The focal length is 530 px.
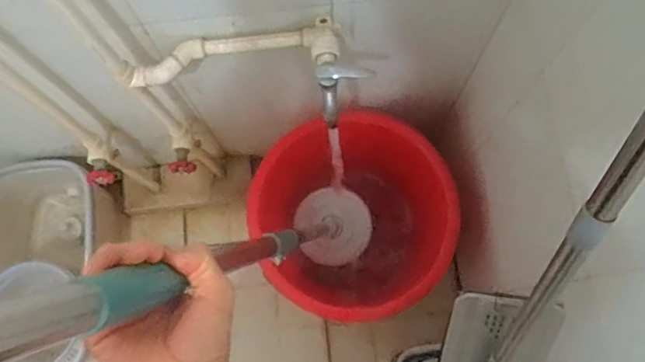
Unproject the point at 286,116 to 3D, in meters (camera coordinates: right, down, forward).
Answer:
(-0.072, -0.129, 1.052)

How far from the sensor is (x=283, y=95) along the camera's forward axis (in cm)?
97.3

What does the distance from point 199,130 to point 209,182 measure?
236 millimetres

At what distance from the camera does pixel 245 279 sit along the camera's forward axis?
1201 millimetres

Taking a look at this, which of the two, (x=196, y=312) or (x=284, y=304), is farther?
(x=284, y=304)

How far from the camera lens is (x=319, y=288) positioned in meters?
1.091

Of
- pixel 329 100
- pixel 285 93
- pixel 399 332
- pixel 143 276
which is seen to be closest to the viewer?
pixel 143 276

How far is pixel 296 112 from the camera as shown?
103.7 cm

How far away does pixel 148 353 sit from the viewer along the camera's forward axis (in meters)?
0.310

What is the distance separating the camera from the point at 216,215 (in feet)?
4.101

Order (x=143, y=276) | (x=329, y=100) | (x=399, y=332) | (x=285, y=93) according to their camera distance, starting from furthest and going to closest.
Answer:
(x=399, y=332), (x=285, y=93), (x=329, y=100), (x=143, y=276)

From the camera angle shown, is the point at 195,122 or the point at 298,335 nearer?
the point at 195,122

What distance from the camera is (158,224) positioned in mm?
1229

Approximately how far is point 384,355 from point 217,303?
88.1 centimetres

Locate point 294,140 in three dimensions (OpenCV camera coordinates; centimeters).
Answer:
(-4.9, -7.3, 94.5)

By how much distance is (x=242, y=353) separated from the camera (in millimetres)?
1171

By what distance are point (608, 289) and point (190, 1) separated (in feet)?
1.948

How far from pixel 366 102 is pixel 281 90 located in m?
0.171

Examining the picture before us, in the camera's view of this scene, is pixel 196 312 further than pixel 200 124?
No

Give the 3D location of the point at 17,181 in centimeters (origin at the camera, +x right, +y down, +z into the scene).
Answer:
(-63.2, 0.1, 110.1)

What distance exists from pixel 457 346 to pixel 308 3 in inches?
18.80

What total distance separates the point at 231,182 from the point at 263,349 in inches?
14.99

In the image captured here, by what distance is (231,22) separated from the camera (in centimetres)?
71.2
